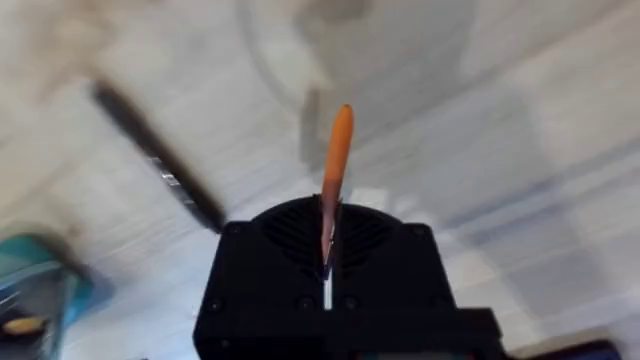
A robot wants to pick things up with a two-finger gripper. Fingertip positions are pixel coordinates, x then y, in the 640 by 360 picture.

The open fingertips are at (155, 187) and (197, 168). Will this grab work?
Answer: Yes

